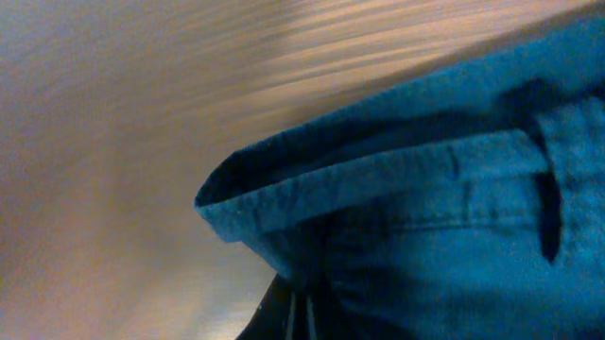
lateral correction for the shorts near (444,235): 44 millimetres to the right.
